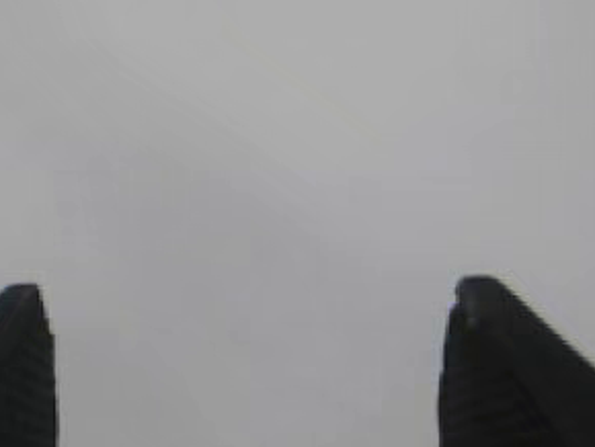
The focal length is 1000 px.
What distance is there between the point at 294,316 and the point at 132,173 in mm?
85

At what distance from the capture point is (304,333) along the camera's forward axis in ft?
1.321

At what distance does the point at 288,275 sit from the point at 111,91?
0.101 meters

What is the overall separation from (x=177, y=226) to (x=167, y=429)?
76 mm

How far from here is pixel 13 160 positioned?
1.269 ft

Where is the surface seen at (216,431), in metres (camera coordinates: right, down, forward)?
(-0.031, 0.079, 0.398)

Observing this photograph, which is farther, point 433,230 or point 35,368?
point 433,230

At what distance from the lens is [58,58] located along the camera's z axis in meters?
0.389

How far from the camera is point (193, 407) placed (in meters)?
0.397

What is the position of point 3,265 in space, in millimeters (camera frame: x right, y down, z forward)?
(-113, 16, 386)

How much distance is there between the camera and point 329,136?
1.325 ft

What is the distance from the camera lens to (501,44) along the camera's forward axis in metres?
0.414

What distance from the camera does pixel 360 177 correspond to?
0.405 m

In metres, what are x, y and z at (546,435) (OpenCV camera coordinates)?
(0.021, 0.018, 0.090)

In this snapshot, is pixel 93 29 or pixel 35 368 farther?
pixel 93 29

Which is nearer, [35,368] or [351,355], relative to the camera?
[35,368]

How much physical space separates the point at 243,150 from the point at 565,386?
1.019 ft

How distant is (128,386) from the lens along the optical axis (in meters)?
0.393

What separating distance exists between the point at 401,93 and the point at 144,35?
0.106 meters

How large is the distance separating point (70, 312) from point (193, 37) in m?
0.117

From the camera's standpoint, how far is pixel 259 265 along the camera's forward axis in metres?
0.400
